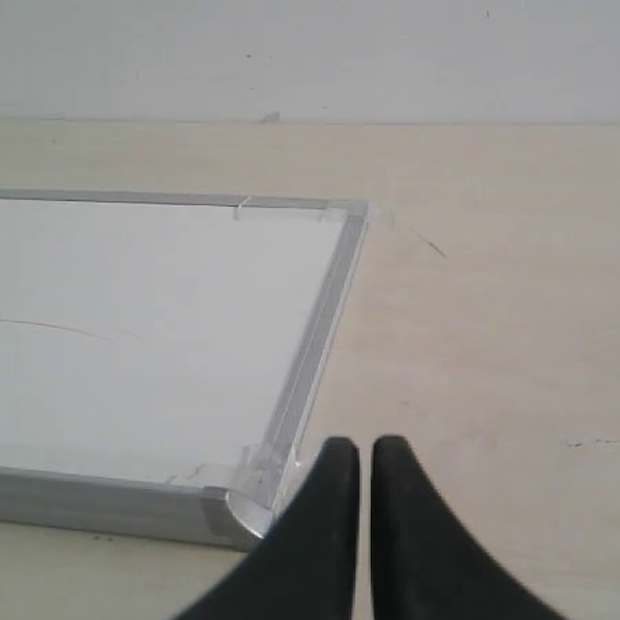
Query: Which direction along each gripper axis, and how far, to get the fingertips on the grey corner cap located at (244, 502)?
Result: left 5.4 cm, down 11.4 cm, forward 14.7 cm
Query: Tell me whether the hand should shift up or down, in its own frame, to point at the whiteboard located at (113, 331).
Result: down
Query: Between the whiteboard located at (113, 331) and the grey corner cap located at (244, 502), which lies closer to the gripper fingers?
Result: the grey corner cap
